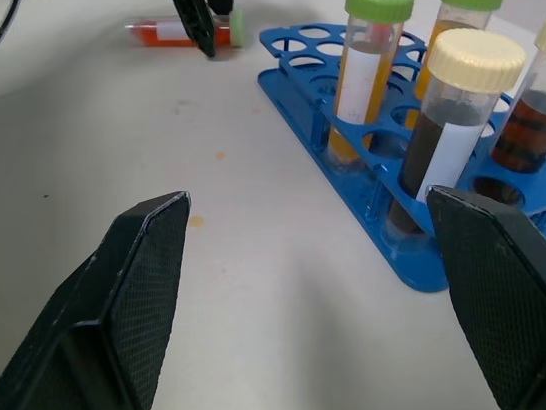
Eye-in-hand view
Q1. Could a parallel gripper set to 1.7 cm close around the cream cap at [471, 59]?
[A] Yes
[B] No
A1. [B] No

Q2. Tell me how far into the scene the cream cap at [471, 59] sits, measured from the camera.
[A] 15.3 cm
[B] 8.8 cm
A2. [A] 15.3 cm

